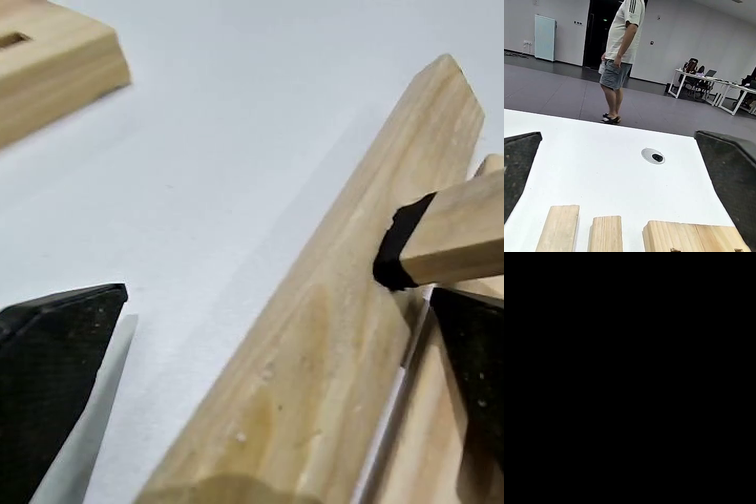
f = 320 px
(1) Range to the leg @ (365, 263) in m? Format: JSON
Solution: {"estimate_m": 0.086}
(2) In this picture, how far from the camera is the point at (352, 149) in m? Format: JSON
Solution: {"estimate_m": 0.157}
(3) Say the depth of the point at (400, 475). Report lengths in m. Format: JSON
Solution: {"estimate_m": 0.070}
